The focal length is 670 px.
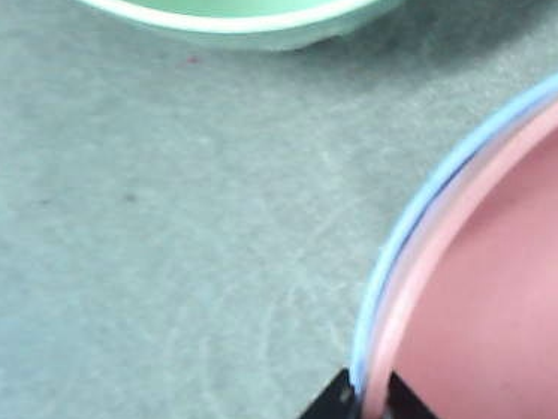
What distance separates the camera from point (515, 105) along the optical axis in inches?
5.12

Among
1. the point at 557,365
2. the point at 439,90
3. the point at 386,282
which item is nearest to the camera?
the point at 386,282

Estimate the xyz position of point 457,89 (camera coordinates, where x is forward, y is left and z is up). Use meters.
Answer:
(0.215, -0.057, 0.039)

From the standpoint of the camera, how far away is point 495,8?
21.5 cm

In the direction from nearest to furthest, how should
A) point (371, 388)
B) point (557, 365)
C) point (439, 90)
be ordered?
point (371, 388) < point (557, 365) < point (439, 90)

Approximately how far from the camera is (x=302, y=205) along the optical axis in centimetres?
21.9

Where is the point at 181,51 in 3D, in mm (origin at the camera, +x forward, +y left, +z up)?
(226, 30, 50)

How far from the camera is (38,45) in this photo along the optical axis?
23.0 centimetres

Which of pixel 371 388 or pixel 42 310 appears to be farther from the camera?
pixel 42 310

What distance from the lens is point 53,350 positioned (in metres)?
0.225

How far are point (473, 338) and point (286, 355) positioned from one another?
3.17 inches

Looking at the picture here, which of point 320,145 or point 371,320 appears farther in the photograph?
point 320,145

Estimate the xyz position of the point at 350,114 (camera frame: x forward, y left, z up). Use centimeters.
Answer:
(21.9, -2.3, 3.1)

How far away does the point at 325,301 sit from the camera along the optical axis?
0.217 m

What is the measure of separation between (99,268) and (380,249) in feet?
0.296

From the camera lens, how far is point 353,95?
0.718 feet

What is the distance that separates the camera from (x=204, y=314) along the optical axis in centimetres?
22.1

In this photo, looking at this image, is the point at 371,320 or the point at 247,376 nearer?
the point at 371,320

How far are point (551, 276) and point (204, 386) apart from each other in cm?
11.8

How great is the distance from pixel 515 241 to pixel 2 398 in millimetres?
169

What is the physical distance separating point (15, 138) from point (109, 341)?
0.071 meters

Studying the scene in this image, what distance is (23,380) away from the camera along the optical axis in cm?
22.6

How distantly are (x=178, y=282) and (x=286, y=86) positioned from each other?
7.2cm
